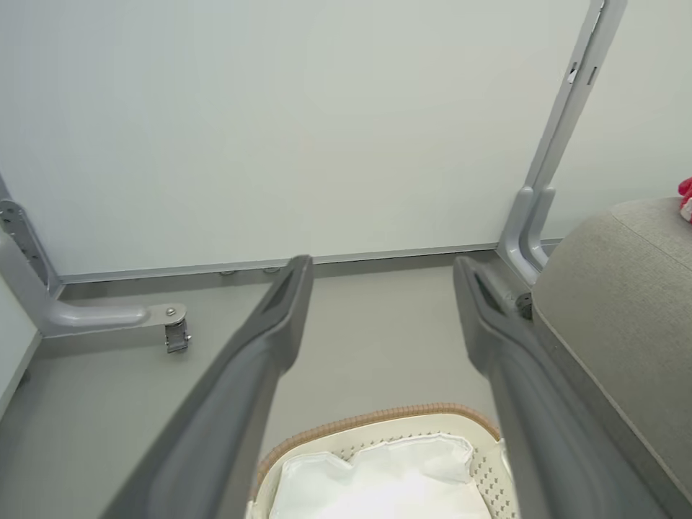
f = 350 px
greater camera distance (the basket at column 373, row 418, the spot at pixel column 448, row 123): the spot at pixel column 448, row 123
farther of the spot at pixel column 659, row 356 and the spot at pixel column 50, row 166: the spot at pixel column 50, row 166
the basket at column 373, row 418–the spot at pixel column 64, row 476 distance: 44.4 cm
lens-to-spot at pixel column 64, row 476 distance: 50.2 cm
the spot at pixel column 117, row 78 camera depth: 50.3 cm
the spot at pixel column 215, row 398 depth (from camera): 6.6 cm
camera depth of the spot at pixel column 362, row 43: 53.5 cm
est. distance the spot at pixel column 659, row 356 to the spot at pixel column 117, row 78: 83.5 cm
